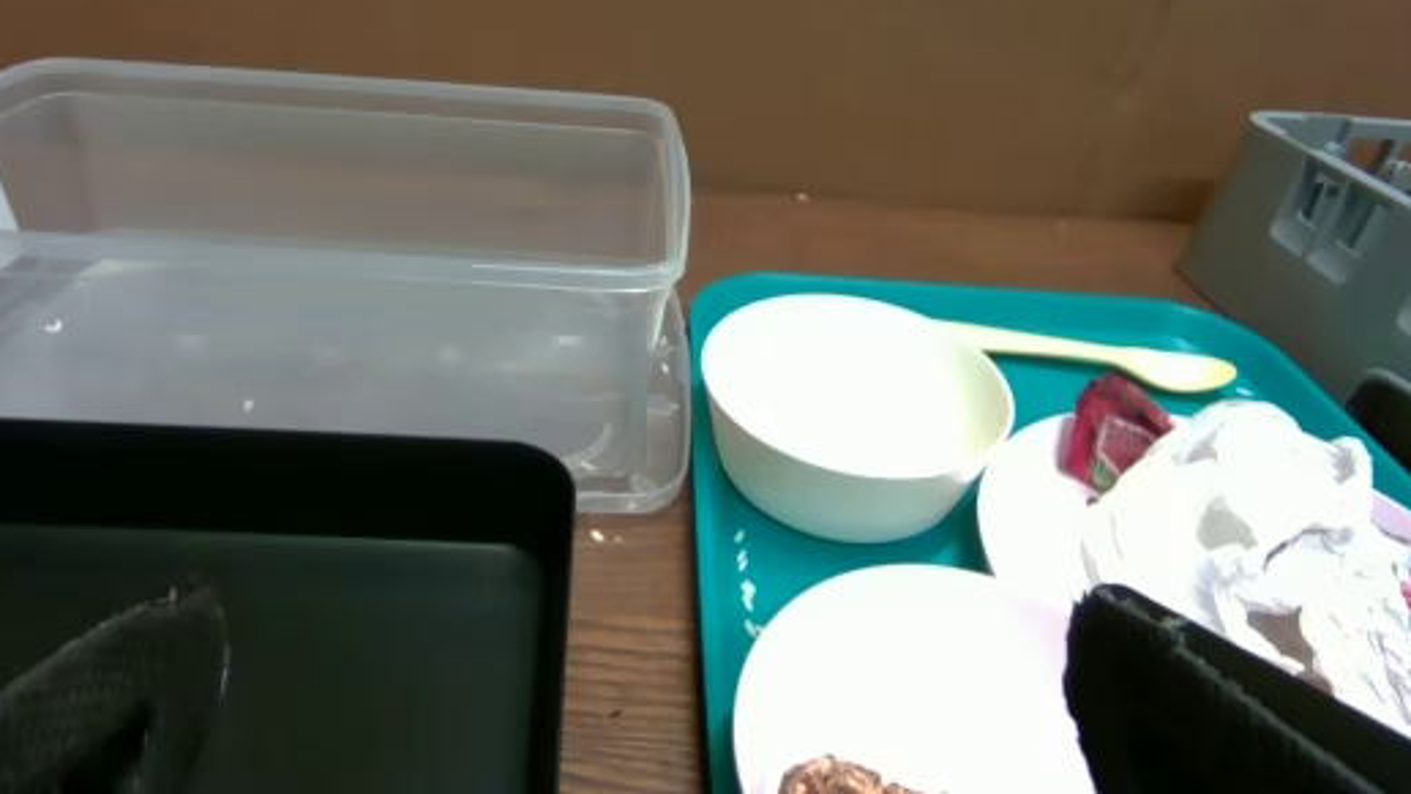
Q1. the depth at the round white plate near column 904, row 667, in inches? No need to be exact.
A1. 10 in

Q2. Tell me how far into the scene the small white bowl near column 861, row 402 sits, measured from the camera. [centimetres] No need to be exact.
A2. 39 cm

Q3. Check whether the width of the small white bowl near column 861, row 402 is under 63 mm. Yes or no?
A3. no

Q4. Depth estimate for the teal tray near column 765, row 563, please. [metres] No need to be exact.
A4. 0.32 m

